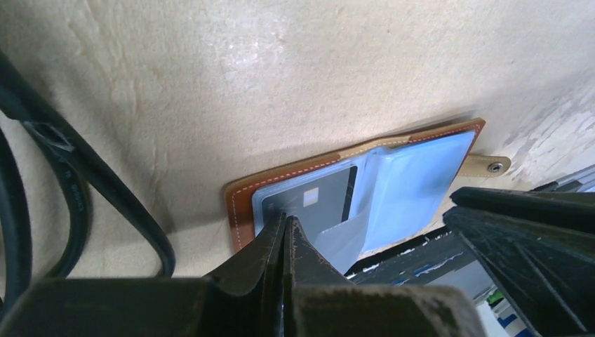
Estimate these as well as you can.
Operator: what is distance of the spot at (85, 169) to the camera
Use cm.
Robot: Roughly 7.8 cm.
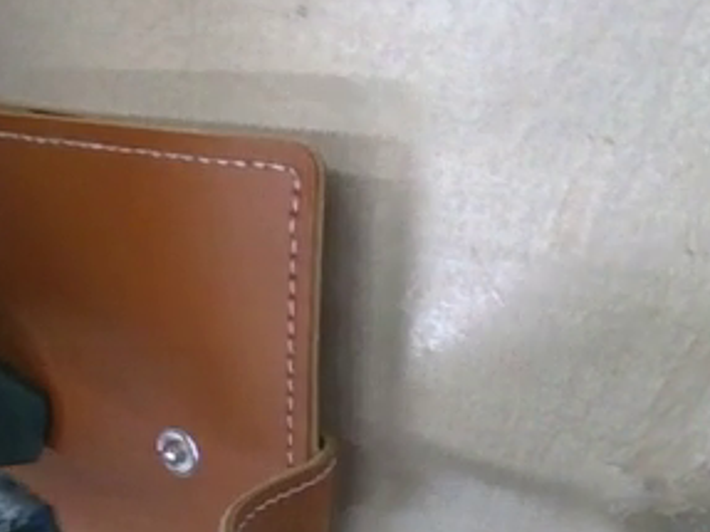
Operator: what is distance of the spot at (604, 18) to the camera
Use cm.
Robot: Roughly 14.7 cm.
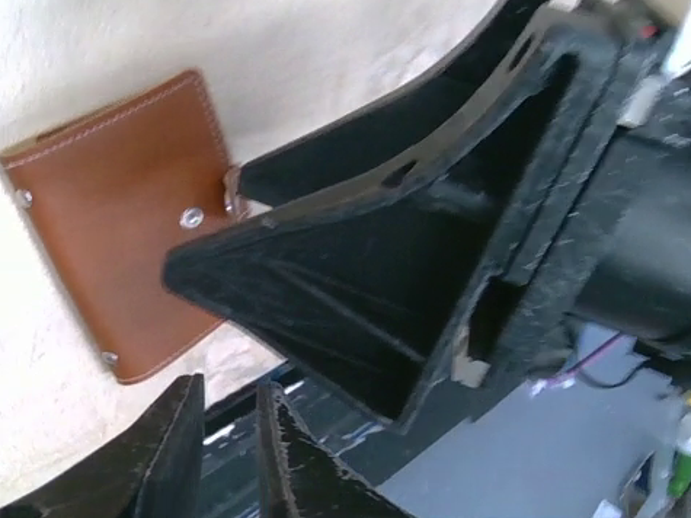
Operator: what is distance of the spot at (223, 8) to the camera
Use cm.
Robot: Roughly 24.7 cm.
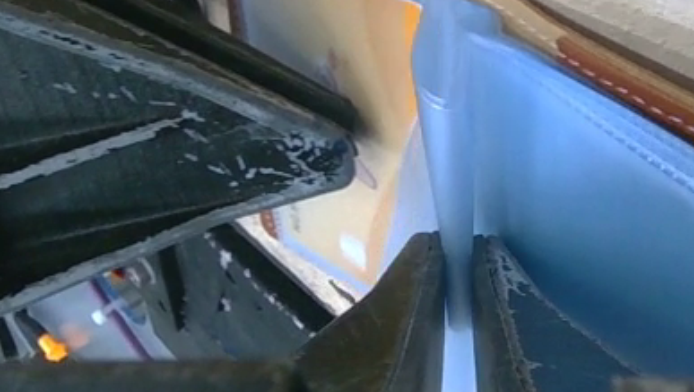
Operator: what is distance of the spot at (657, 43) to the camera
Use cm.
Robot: Roughly 10.6 cm.
